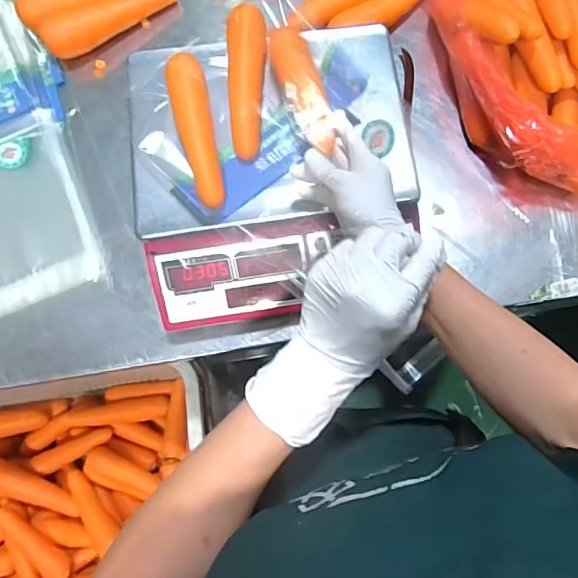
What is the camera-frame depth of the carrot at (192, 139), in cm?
49.8
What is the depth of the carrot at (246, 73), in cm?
51.1
